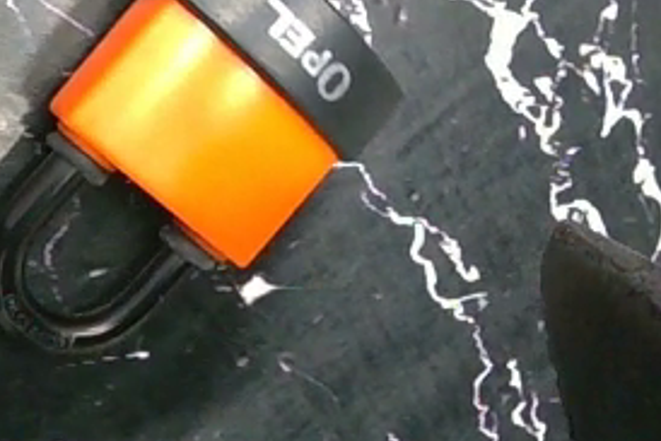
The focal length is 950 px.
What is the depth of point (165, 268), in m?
0.17
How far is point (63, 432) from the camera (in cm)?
16.4
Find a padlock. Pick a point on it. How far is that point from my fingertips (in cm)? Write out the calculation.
Where the fingertips would meet: pixel (255, 242), depth ≈ 14.9 cm
Padlock: pixel (227, 90), depth ≈ 14.3 cm
Forward = object depth - fingertip depth = 14.3 - 14.9 = -0.6 cm
Right of the fingertips ≈ -0.4 cm
Down from the fingertips ≈ -2.4 cm
Distance = √(forward² + right² + down²) = √((-0.6)² + (-0.4)² + (-2.4)²) = 2.5 cm
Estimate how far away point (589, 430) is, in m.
0.12
